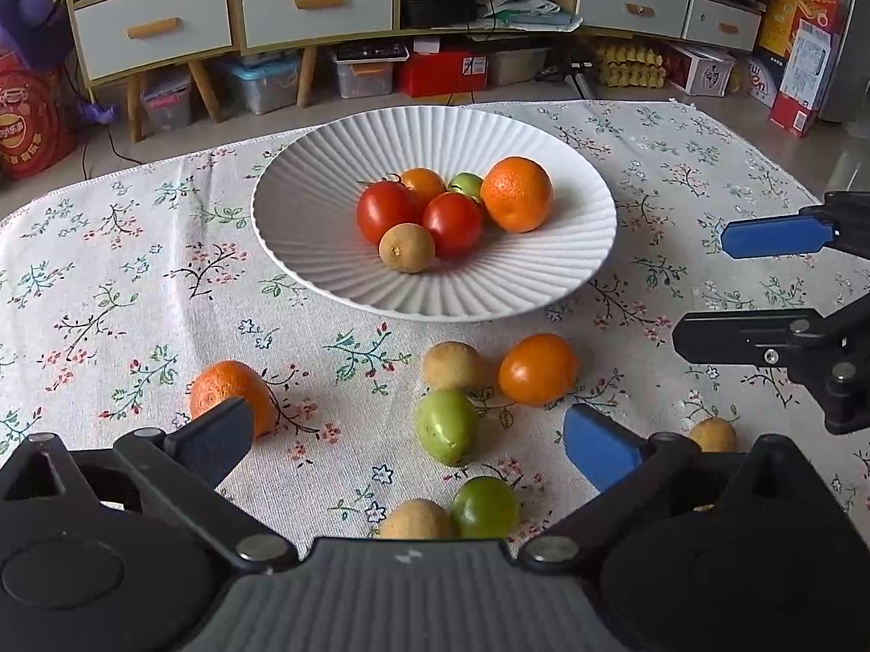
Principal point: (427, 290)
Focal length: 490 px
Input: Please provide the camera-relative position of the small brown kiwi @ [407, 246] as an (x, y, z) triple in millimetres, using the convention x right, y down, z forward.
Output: (-1, -23, 248)
